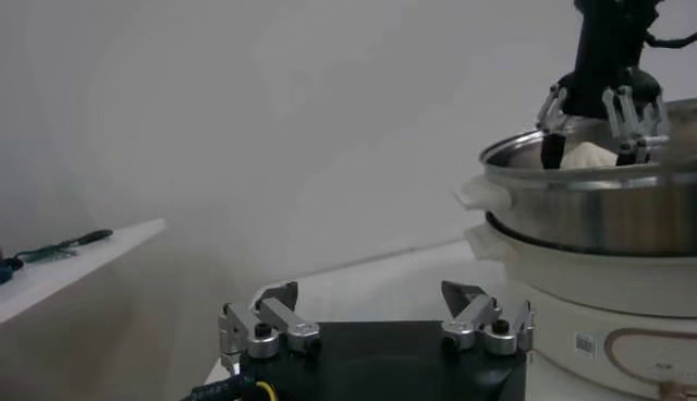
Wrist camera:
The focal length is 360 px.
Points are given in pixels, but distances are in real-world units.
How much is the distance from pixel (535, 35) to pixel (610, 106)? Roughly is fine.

41 centimetres.

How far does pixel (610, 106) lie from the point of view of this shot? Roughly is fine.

32 centimetres.

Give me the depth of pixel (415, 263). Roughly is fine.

70 centimetres.

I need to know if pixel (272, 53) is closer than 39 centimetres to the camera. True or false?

False.

